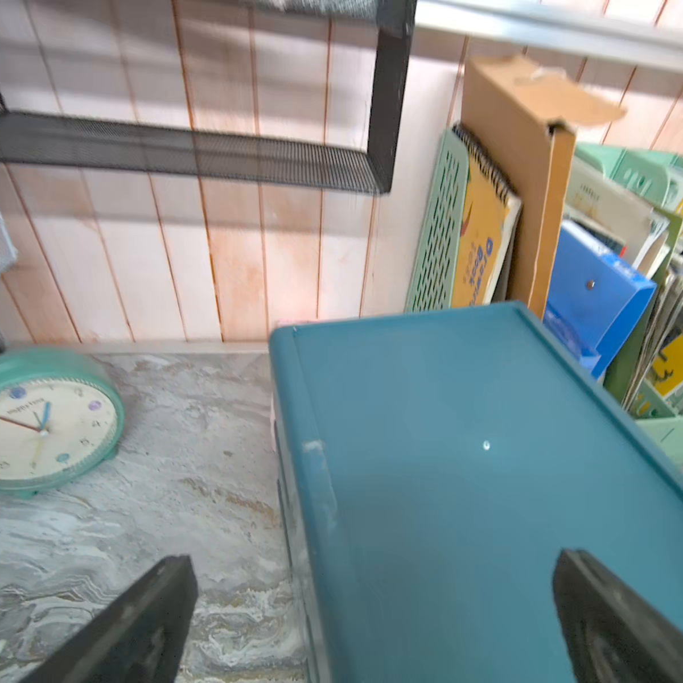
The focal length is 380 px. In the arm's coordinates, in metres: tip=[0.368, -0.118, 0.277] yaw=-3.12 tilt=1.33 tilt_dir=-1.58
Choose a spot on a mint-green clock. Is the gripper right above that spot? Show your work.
Mint-green clock: at (32, 414)
Going straight down, the gripper lands at: (357, 628)
Offset right in the picture: about -0.268 m
Offset up in the picture: about 0.172 m
Picture right, in the arm's axes = (cos(yaw), sin(yaw)) = (cos(-3.12), sin(-3.12)) = (-1.000, -0.022)
Picture up, in the arm's axes = (-sin(yaw), cos(yaw)) = (0.022, -1.000)
Move = offset right * picture right + offset up * picture up = -0.268 * (-1.000, -0.022) + 0.172 * (0.022, -1.000) = (0.272, -0.166) m
Goal = tip + move = (0.368, -0.118) + (0.272, -0.166) = (0.640, -0.284) m
Distance to move = sqrt(0.272^2 + (-0.166)^2) = 0.319 m
Lined up (within 0.02 m)? 0.319 >= 0.02, so no
